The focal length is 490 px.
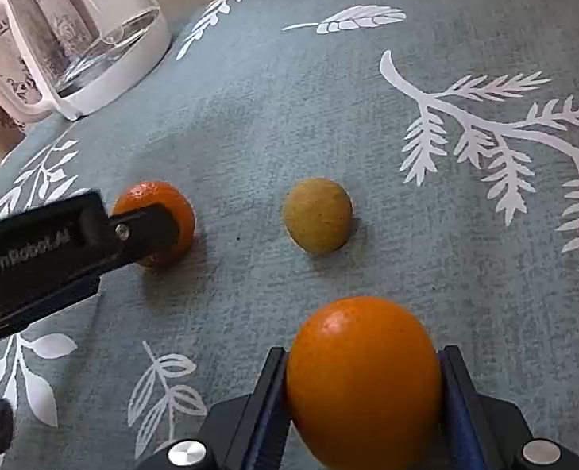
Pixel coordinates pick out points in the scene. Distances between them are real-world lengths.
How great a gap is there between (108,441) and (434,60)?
0.757 feet

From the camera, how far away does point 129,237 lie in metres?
0.17

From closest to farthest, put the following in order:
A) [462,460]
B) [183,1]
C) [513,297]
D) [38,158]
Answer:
[462,460] → [513,297] → [38,158] → [183,1]

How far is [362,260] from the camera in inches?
6.69

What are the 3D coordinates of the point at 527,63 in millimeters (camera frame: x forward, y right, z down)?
(198, 109, -81)

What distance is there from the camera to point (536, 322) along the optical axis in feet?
0.40

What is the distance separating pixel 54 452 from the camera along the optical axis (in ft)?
0.59

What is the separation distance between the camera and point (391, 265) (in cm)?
16.2

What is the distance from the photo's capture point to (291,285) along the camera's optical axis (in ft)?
0.59

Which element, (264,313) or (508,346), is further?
(264,313)

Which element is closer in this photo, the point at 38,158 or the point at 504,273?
the point at 504,273

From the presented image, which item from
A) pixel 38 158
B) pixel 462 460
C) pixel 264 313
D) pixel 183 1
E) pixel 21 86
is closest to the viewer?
pixel 462 460

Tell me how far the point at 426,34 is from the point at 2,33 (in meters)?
0.67

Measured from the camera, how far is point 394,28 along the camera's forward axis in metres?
0.28

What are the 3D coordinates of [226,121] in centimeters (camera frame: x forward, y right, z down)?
(28.6, -3.8, -6.7)

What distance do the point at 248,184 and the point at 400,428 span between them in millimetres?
159

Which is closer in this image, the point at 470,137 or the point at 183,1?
the point at 470,137

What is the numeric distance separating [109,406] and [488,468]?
0.517ft

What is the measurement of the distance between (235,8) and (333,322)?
0.44m

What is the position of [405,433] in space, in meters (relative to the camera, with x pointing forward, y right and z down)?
(0.096, 0.024, 0.043)

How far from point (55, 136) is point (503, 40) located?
17.26 inches

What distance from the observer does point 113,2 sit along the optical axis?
17.81 inches

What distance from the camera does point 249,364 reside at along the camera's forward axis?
16.4 cm
